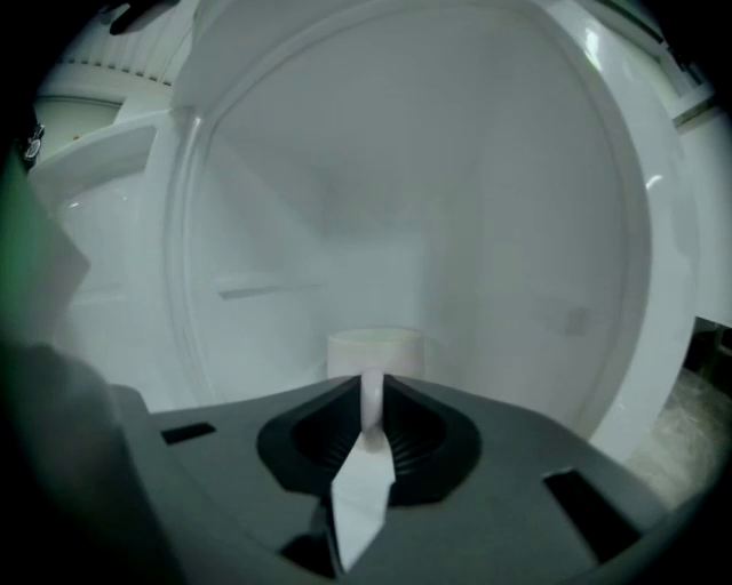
pixel x=456, y=325 camera distance (centimeters): 22.1
lens-to-pixel x=471, y=278 distance (centimeters): 21.2
pixel x=519, y=250 depth (from camera) (centimeters): 18.8
sensor-to-pixel x=474, y=360 distance (centimeters): 21.4
pixel x=456, y=325 distance from pixel x=471, y=278 (centimeters): 6.7
